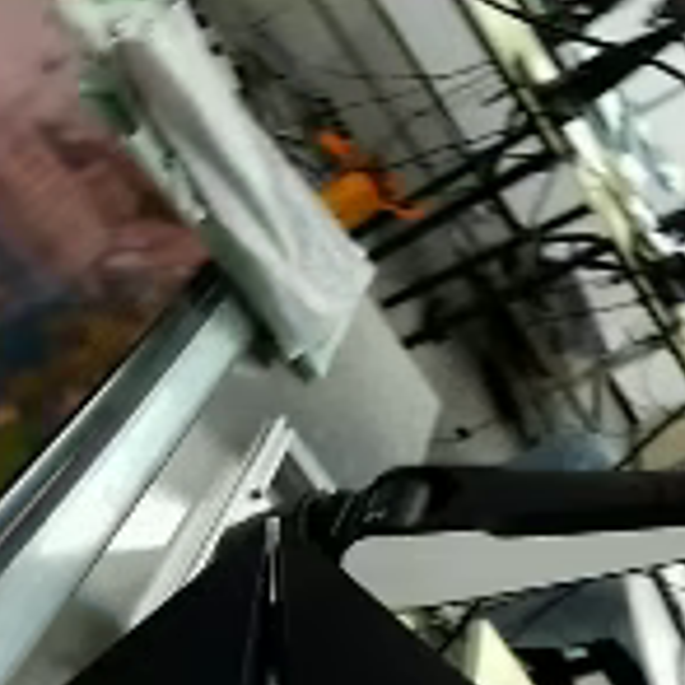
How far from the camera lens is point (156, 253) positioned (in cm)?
87.1

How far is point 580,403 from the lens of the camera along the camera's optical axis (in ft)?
13.99

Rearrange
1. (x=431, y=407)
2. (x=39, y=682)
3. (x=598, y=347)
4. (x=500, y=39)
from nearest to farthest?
(x=39, y=682)
(x=431, y=407)
(x=500, y=39)
(x=598, y=347)

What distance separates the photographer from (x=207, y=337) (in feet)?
2.88

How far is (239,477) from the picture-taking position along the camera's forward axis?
0.80 meters

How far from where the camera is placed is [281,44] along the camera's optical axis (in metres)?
3.68

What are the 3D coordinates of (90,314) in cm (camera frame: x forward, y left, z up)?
(76.4, 17.3, 2.0)

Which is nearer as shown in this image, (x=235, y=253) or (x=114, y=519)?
(x=114, y=519)

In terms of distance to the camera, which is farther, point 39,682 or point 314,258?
point 314,258

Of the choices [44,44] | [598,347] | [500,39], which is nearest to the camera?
[44,44]

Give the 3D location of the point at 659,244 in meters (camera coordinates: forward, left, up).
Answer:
(2.830, -0.779, 0.240)

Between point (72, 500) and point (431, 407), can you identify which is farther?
point (431, 407)

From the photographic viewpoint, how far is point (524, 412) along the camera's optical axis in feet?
12.49

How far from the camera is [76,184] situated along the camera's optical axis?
819 millimetres

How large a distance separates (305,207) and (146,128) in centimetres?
25.1

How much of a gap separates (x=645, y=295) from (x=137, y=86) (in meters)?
1.96

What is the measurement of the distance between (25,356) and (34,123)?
206mm

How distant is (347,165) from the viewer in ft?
9.50

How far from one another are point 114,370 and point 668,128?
3.92 m

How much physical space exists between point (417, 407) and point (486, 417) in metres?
2.37

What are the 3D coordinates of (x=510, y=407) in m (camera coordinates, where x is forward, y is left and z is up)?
(3.728, -0.551, -0.216)

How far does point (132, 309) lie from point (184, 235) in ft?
0.42

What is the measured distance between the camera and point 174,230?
91.3cm
